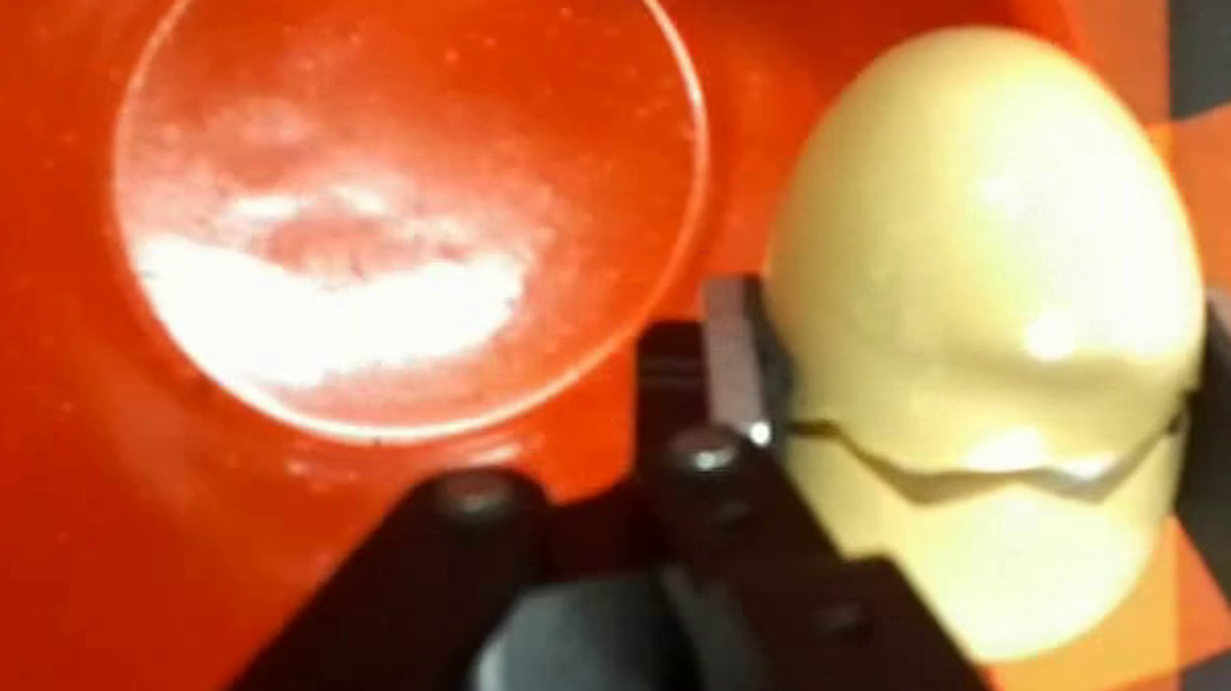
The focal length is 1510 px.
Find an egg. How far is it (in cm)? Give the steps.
Pixel: (981, 249)
Edge pixels: (956, 29), (1025, 655)
Apparent span = √((1025 − 956)² + (655 − 29)²) = 630 px
Physical span ≈ 6.3 cm
Depth = focal length × physical span / apparent span = 1510 × 6.3 / 630 = 15.1 cm
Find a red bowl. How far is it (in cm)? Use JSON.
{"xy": [325, 23], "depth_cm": 21.7}
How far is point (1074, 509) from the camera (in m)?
0.144
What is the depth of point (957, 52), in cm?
15.3
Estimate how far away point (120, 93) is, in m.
0.213
